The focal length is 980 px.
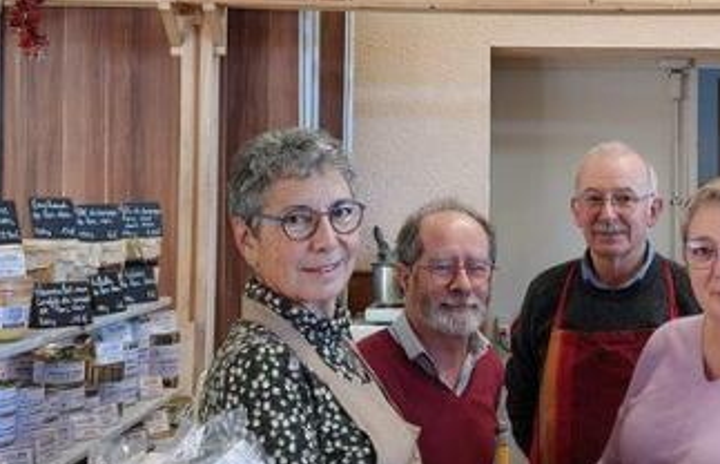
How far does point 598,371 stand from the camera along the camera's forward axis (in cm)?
219

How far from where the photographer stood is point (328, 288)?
1.35m

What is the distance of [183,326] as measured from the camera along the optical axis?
11.2 ft

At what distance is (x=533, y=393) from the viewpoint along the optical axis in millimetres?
2421

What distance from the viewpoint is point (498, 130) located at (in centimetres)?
489

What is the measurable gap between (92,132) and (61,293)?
2040 mm

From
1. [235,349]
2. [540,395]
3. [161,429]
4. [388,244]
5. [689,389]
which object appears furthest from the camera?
[388,244]

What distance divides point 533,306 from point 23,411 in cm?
120

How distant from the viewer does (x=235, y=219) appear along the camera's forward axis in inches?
56.4

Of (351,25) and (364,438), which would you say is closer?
(364,438)

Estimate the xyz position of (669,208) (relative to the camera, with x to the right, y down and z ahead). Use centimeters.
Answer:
(153, -12, 469)

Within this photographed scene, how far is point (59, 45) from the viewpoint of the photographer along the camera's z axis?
14.4 ft

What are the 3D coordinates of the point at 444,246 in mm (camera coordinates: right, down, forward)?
(167, 28, 1914)

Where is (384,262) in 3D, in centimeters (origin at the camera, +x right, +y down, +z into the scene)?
(11, 13, 419)

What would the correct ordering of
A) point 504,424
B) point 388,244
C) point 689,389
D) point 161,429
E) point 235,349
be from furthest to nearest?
point 388,244, point 161,429, point 504,424, point 689,389, point 235,349

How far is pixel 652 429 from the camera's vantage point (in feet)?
5.23

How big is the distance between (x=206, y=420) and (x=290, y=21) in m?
3.20

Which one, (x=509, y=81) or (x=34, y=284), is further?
(x=509, y=81)

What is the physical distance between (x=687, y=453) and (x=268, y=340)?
71 cm

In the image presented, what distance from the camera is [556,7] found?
3084mm

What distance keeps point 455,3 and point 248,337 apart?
2.10 metres

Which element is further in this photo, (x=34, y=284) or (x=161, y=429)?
(x=161, y=429)

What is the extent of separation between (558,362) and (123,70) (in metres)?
2.75
